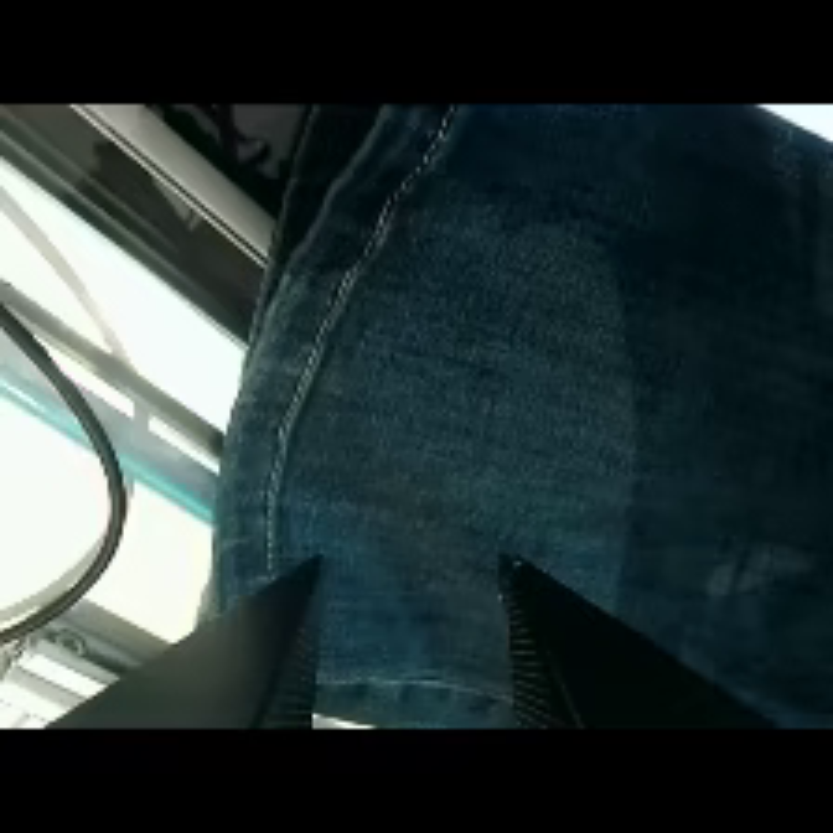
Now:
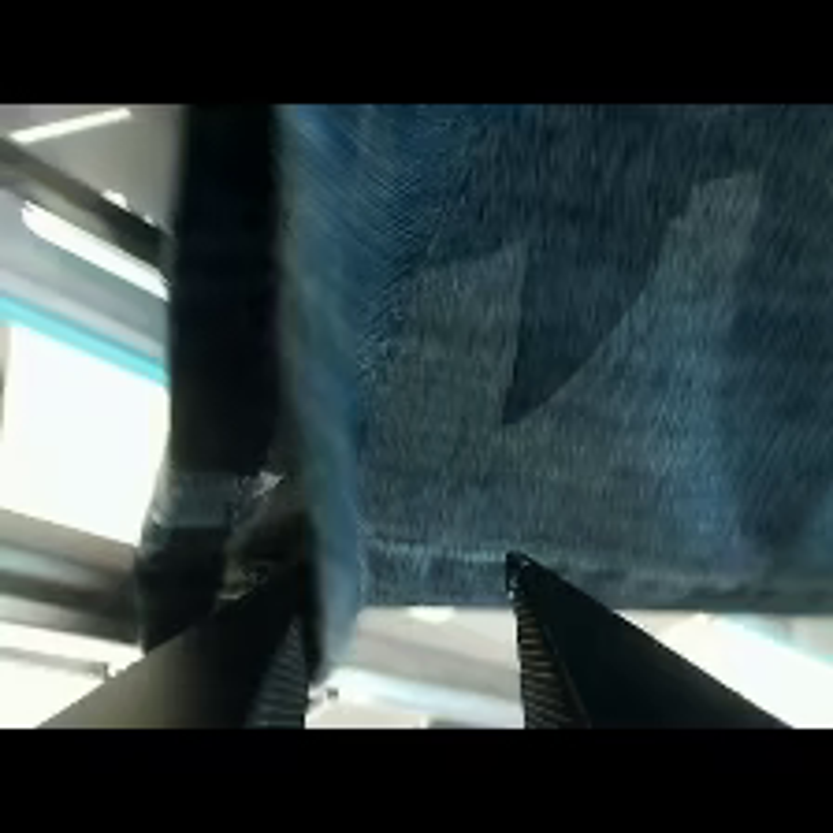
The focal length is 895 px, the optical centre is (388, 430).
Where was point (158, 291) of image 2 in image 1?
[210, 464]
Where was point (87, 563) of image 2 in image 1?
[139, 655]
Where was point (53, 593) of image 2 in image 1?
[120, 670]
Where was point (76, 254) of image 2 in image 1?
[166, 438]
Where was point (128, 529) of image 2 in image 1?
[170, 634]
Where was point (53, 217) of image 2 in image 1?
[157, 415]
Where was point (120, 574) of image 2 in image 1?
[160, 667]
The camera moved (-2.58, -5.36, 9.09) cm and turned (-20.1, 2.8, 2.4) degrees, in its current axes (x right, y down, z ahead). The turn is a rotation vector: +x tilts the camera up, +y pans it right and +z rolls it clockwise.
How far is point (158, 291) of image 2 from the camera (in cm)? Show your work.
Match in image 1: (210, 464)
Lens distortion: small
With the camera's turn undone = (210, 464) rotated by (20.1, -2.8, -2.4) degrees = (148, 148)
Parallax in y = 148 - 291 = -143 px
Pixels from centre = 148 - 430 = -282 px
Depth = (focal length * move down - pixels from centre * move ahead) / parallax = (895 * (-5.36) - (-282) * 9.09) / (-143) = (-4797.2 - (-2563.38)) / (-143) = -2233.82 / (-143) = 15.6 cm
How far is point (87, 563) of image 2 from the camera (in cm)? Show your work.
Match in image 1: (139, 655)
Lens distortion: small
With the camera's turn undone = (139, 655) rotated by (20.1, -2.8, -2.4) degrees = (101, 348)
Parallax in y = 348 - 563 = -215 px
Pixels from centre = 348 - 430 = -82 px
Depth = (focal length * move down - pixels from centre * move ahead) / parallax = (895 * (-5.36) - (-82) * 9.09) / (-215) = (-4797.2 - (-745.38)) / (-215) = -4051.82 / (-215) = 18.8 cm
